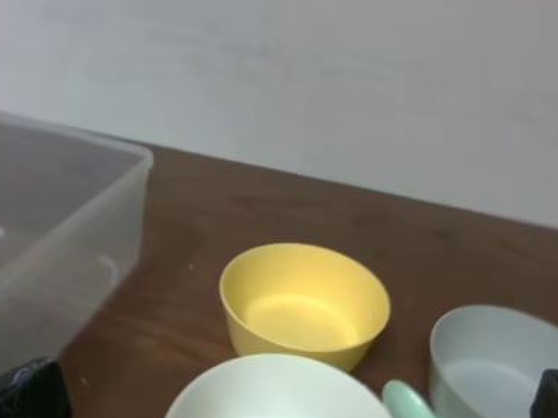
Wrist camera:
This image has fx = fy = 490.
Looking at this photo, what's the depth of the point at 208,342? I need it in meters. The camera depth at the point at 208,342 is 0.346 meters.
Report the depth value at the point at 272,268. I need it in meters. The distance from the camera to the point at 272,268 comes out to 0.384 meters.
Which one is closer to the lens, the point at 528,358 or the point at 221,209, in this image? Between the point at 221,209 and the point at 528,358, the nearer to the camera turns out to be the point at 528,358.
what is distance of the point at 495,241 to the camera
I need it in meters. The range from the camera to the point at 495,241 is 0.541 meters.
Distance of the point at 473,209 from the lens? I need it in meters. From the lens, the point at 473,209 is about 0.571 meters away.
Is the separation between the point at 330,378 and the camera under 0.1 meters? no
